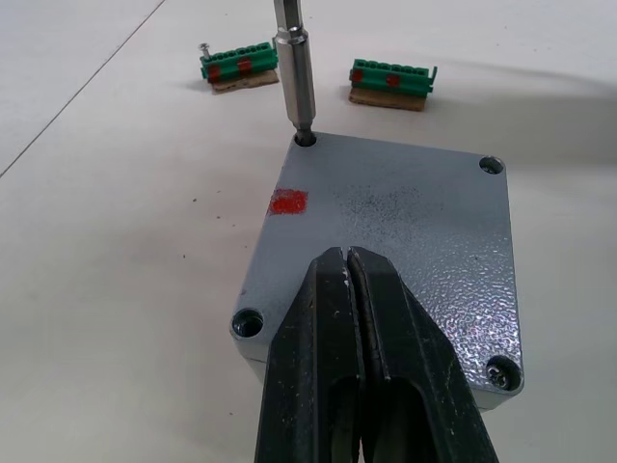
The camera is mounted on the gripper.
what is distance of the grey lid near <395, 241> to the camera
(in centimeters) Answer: 11
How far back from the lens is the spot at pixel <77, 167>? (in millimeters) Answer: 186
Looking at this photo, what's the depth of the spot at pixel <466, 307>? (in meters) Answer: 0.09
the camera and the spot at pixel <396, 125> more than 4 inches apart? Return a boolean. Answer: true
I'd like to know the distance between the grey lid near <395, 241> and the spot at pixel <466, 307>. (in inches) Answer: 1
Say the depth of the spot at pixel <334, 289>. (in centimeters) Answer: 8
